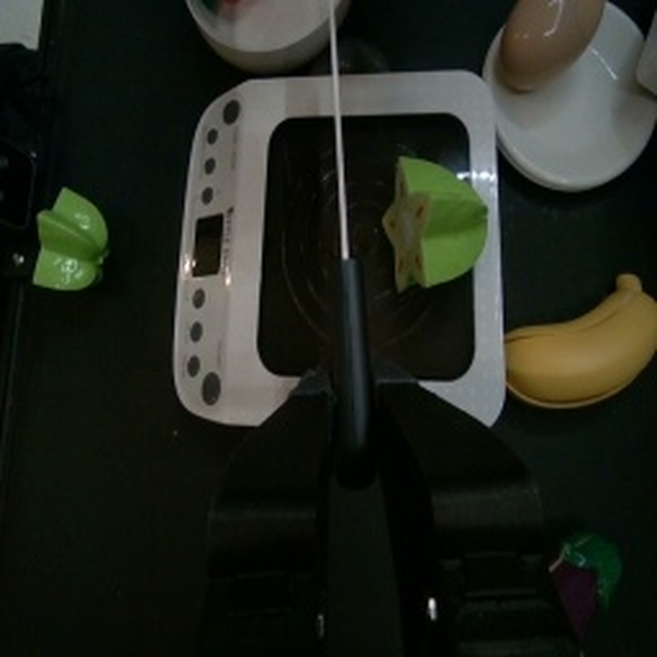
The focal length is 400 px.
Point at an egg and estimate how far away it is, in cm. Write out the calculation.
Pixel: (553, 32)
Opposite edges: (501, 46), (583, 46)
Apparent span = 583 - 501 = 82 px
Real span ≈ 4.4 cm
Distance = focal length × real span / apparent span = 400 × 4.4 / 82 = 21.5 cm
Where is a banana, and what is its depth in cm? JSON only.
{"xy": [573, 347], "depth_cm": 20.1}
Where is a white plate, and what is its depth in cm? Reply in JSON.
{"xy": [596, 142], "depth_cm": 23.7}
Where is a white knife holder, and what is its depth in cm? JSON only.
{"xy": [221, 245], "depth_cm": 22.8}
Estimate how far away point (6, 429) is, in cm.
24.9
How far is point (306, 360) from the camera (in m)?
0.208
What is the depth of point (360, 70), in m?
0.249
